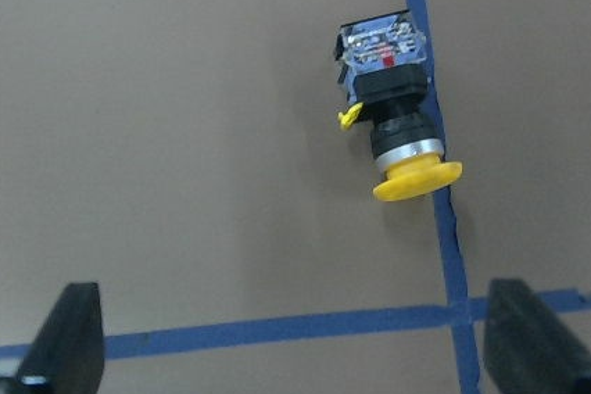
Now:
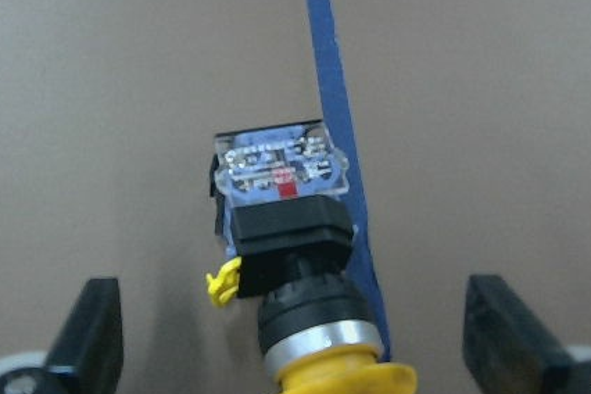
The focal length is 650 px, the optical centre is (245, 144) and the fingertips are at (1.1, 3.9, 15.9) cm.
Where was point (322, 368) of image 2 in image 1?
[410, 165]
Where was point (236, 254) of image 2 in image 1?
[357, 101]
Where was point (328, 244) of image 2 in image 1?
[413, 95]
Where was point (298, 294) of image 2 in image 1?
[397, 126]
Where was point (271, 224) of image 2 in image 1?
[379, 84]
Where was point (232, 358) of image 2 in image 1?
[353, 155]
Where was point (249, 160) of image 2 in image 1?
[363, 42]
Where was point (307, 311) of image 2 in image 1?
[402, 135]
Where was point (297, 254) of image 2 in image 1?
[395, 100]
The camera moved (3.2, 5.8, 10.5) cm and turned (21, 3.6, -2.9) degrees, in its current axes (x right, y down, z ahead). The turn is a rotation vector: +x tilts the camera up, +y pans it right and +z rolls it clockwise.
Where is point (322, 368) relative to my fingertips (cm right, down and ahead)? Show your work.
In image 1: (410, 165)
Lens distortion: small
With the camera's turn undone = (410, 165) rotated by (-21, -3.6, 2.9) degrees = (371, 424)
Shift in y = 424 − 368 = 56 px
Pixels from centre = 424 − 144 = 280 px
Depth = (focal length × move down − pixels from centre × move ahead) ÷ shift = (650 × 5.8 − 280 × 10.5) ÷ 56 = (3770 − 2940) ÷ 56 = 830 ÷ 56 = 14.8 cm
Right of the camera = (x − centre x) × depth ÷ focal length = (322 − 245) × 14.8 ÷ 650 = 1.8 cm
Down from the camera = (y − centre y) × depth ÷ focal length = (368 − 144) × 14.8 ÷ 650 = 5.1 cm
Offset = (right, down, depth) − fingertips = (1.8, 5.1, 14.8) − (1.1, 3.9, 15.9) = (0.7, 1.2, -1.1) cm
Would closing now pinch that exact spot? maybe
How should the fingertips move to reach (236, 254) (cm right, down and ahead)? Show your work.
In image 1: (357, 101)
Lens distortion: small
With the camera's turn undone = (357, 101) rotated by (-21, -3.6, 2.9) degrees = (315, 350)
Shift in y = 350 − 254 = 96 px
Pixels from centre = 350 − 144 = 206 px
Depth = (focal length × move down − pixels from centre × move ahead) ÷ shift = (650 × 5.8 − 206 × 10.5) ÷ 96 = (3770 − 2163) ÷ 96 = 1607 ÷ 96 = 16.7 cm
Right of the camera = (x − centre x) × depth ÷ focal length = (236 − 245) × 16.7 ÷ 650 = -0.2 cm
Down from the camera = (y − centre y) × depth ÷ focal length = (254 − 144) × 16.7 ÷ 650 = 2.8 cm
Offset = (right, down, depth) − fingertips = (-0.2, 2.8, 16.7) − (1.1, 3.9, 15.9) = (-1.3, -1.1, 0.8) cm
Would closing now pinch that exact spot? maybe
